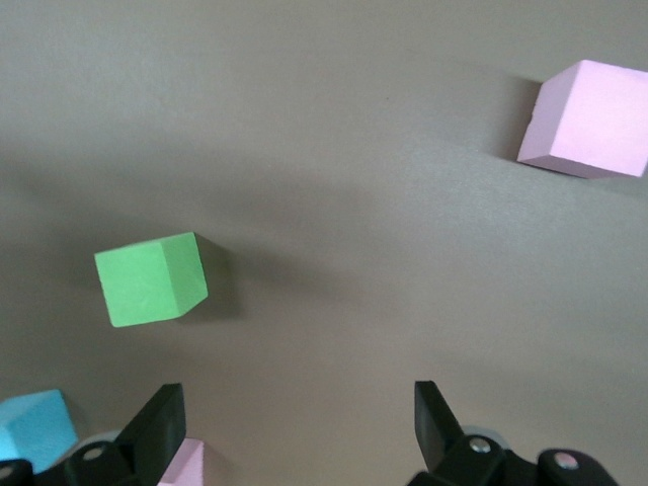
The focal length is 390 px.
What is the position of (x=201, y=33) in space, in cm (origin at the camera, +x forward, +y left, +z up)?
(31.9, 10.2, 17.3)

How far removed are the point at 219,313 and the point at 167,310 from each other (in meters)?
0.067

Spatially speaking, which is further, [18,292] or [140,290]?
[18,292]

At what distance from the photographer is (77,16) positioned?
0.328 metres

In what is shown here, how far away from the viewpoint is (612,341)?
322 mm

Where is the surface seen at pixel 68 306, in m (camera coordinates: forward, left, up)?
(0.375, 0.250, -0.060)

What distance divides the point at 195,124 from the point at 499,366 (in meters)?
0.333

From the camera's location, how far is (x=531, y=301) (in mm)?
324

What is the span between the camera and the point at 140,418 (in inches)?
4.77

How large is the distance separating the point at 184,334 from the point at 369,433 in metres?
0.195

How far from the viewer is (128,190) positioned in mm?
349

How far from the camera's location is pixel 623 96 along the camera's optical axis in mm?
242

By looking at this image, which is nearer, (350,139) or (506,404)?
(350,139)

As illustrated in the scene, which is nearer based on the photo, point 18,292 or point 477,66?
point 477,66

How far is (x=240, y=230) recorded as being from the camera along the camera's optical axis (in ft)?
1.126

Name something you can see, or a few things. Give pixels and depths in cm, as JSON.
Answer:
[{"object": "green block", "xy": [153, 278], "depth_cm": 29.5}]

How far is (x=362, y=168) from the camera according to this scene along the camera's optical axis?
0.322 m

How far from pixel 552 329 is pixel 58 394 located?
471 mm
